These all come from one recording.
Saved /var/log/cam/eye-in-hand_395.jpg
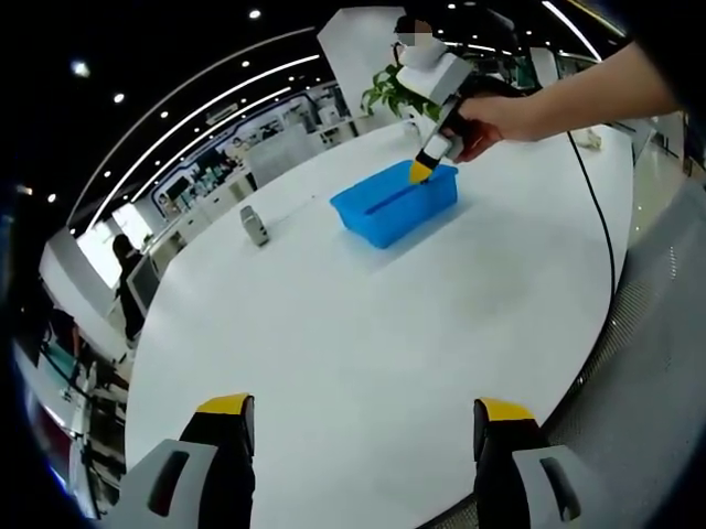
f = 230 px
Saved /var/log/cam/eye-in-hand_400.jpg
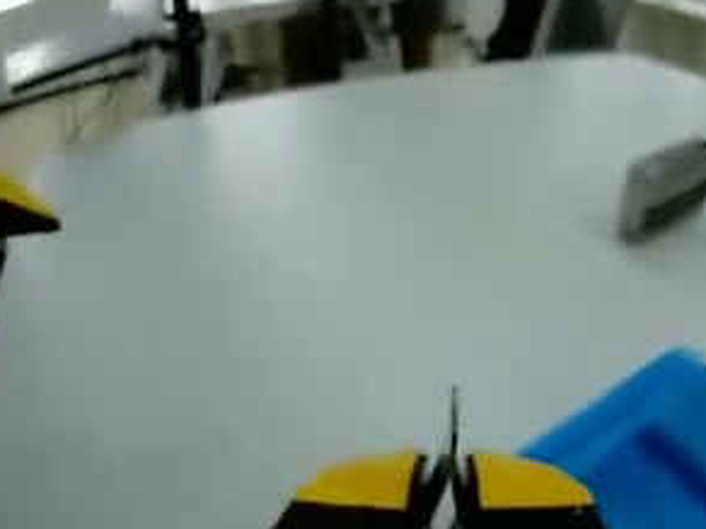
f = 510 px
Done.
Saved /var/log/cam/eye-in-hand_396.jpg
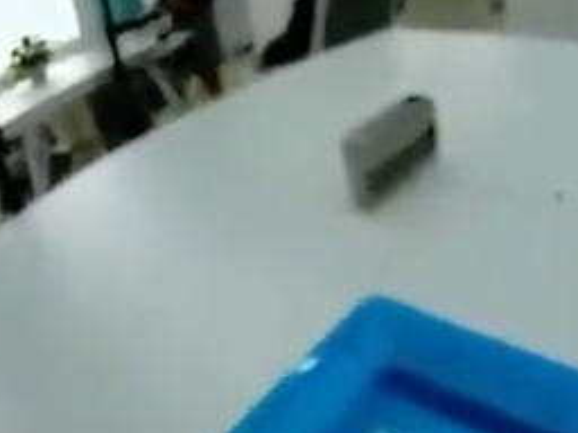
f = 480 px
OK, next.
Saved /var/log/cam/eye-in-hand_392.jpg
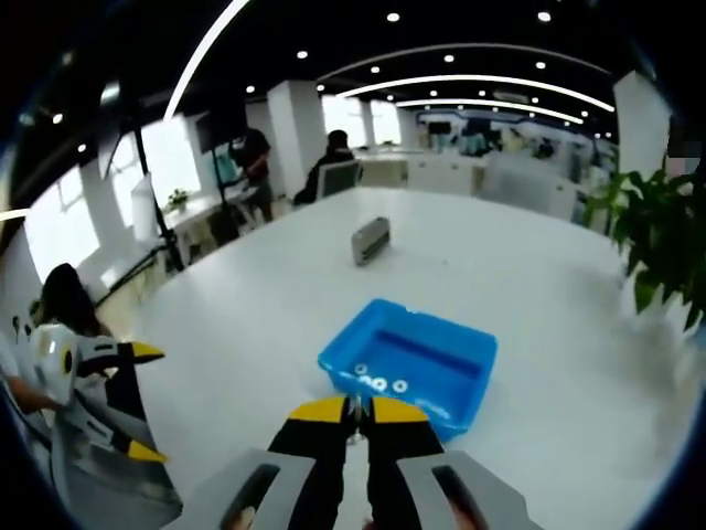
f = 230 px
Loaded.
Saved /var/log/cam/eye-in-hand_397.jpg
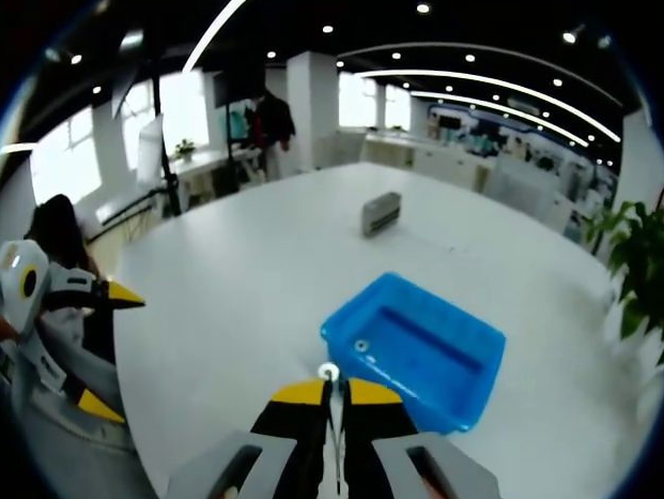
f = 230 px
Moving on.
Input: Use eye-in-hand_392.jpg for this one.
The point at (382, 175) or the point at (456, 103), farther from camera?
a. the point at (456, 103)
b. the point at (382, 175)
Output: a. the point at (456, 103)
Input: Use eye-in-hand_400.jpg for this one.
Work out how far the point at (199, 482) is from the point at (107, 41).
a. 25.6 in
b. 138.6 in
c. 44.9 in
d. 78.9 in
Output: a. 25.6 in
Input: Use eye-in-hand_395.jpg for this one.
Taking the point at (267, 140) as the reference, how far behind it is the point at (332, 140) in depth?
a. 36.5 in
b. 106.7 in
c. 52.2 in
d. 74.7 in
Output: d. 74.7 in
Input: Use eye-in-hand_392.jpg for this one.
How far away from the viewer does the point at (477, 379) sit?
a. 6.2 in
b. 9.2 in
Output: b. 9.2 in
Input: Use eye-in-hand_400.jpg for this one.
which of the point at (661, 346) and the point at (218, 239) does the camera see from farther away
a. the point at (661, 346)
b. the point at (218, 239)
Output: b. the point at (218, 239)
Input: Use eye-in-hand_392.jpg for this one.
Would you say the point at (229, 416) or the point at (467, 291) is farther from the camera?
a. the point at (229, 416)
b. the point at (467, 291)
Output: b. the point at (467, 291)
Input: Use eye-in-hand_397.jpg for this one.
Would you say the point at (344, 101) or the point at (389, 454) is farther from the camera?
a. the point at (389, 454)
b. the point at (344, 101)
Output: b. the point at (344, 101)
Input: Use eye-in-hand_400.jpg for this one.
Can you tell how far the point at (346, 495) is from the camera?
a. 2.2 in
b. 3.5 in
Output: b. 3.5 in
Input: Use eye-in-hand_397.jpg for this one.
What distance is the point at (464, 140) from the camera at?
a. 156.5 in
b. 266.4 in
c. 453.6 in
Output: a. 156.5 in
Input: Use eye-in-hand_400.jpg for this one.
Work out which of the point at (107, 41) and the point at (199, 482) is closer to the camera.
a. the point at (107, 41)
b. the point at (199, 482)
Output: b. the point at (199, 482)
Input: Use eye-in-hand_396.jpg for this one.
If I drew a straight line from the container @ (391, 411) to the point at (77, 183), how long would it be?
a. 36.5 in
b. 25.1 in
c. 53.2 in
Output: b. 25.1 in
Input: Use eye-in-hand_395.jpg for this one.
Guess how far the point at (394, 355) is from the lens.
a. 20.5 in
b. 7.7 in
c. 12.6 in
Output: b. 7.7 in
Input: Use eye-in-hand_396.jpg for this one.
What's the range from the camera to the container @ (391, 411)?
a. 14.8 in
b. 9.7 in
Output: b. 9.7 in
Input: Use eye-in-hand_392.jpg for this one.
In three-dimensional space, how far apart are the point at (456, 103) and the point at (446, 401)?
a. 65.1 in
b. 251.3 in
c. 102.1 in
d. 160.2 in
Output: b. 251.3 in
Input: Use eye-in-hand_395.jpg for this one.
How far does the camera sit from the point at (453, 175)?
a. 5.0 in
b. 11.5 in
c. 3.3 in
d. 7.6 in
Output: b. 11.5 in
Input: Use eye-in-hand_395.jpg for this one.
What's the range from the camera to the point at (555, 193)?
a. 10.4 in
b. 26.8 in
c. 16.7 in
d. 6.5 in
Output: a. 10.4 in
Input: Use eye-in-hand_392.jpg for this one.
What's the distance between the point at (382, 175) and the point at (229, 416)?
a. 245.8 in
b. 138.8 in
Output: b. 138.8 in
